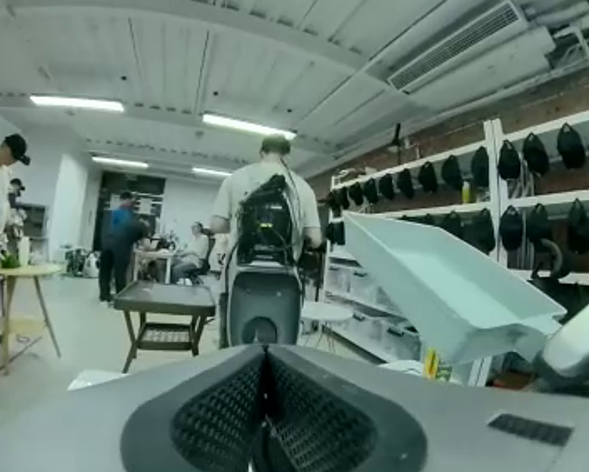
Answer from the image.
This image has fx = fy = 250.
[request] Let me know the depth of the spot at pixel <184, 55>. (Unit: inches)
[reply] about 85.6in
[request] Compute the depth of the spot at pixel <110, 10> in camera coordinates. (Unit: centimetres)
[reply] about 123.3cm
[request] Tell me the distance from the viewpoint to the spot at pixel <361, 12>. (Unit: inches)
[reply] about 64.7in
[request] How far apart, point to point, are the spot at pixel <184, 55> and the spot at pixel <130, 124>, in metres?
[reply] about 2.162m
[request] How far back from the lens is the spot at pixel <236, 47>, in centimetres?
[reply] about 212.1cm
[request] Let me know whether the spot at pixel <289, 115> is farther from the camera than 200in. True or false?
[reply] false
